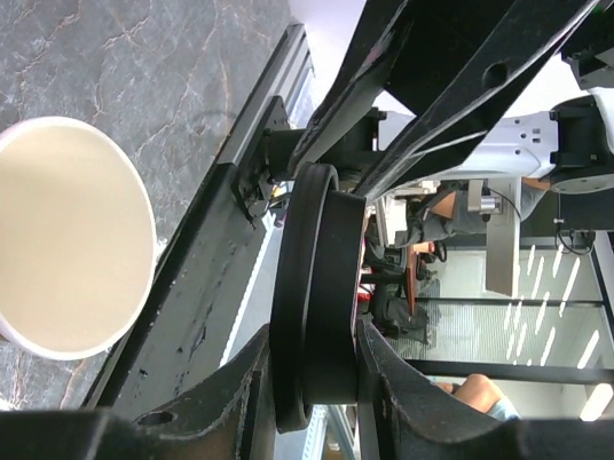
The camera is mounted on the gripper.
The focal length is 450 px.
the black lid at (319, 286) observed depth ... 0.120 meters
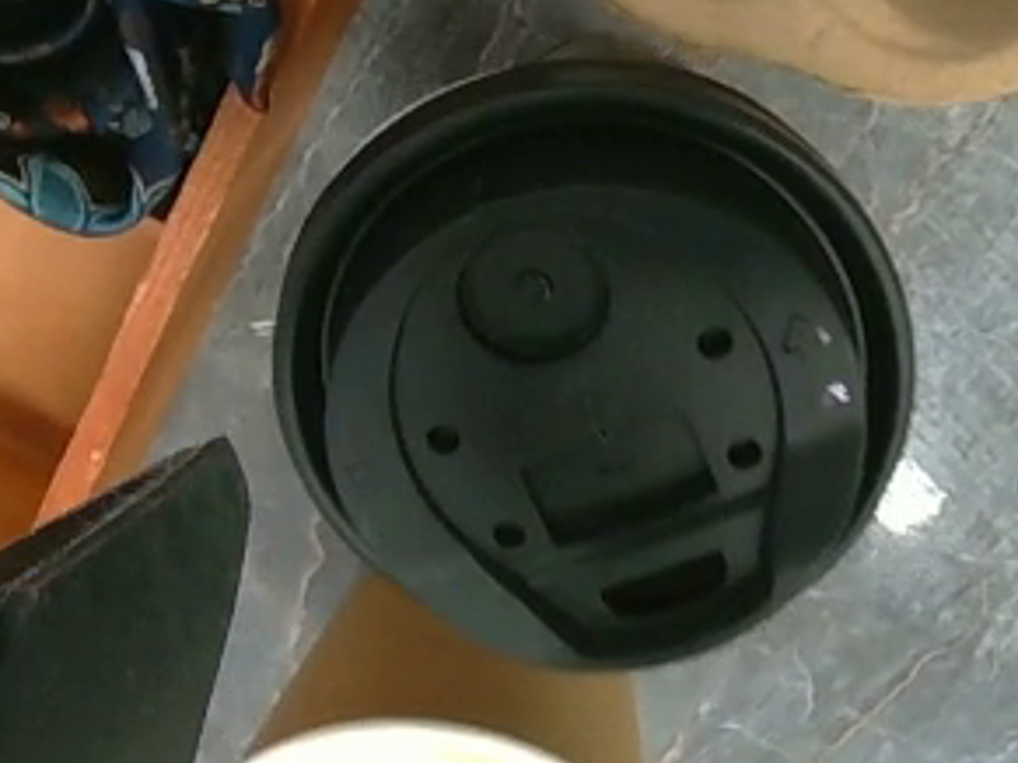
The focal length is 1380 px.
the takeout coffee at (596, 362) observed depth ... 0.176 meters
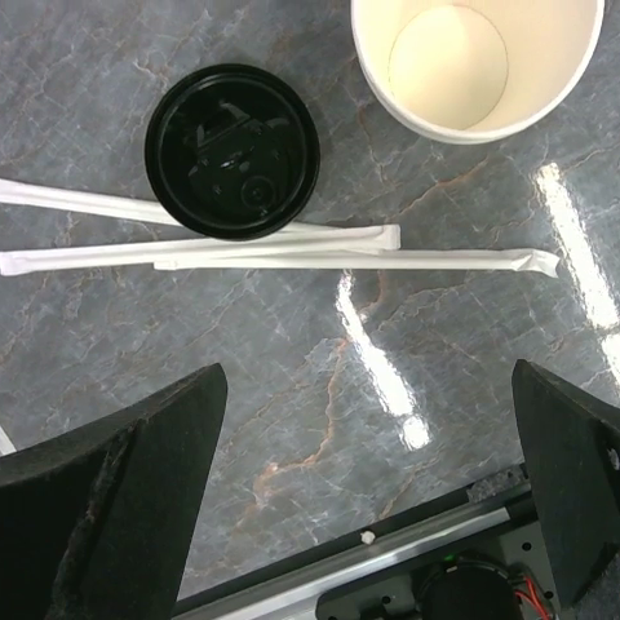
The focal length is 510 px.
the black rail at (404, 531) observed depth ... 0.340 meters
